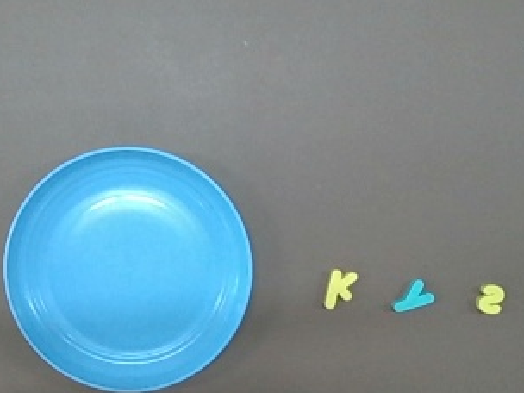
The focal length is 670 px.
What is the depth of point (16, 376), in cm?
56.5
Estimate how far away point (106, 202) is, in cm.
54.3
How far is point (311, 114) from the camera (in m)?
0.54
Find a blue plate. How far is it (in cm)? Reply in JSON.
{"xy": [130, 269], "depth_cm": 55.0}
